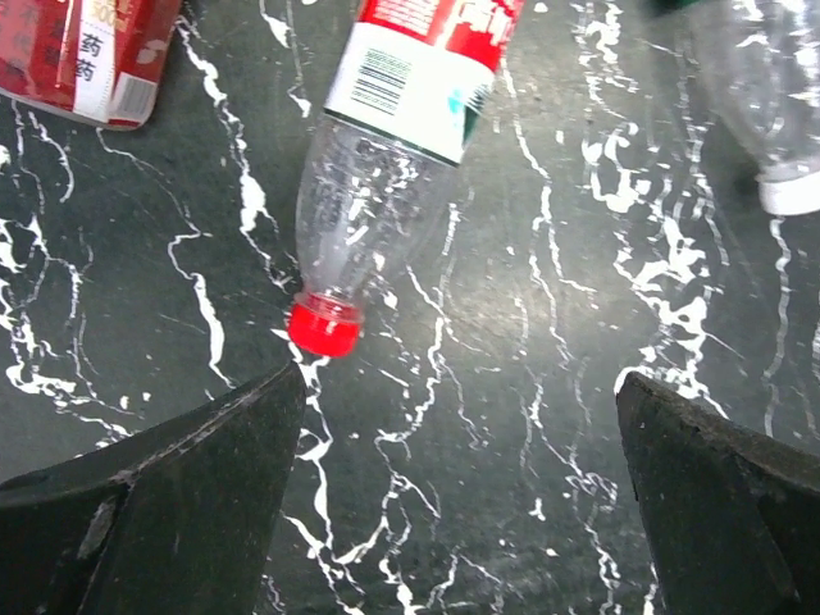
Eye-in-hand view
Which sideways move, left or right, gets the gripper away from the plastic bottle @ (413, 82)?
right
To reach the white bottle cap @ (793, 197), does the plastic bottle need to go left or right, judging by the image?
right
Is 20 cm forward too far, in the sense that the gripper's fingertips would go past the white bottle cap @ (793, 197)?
yes
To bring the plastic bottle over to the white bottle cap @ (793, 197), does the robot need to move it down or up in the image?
down
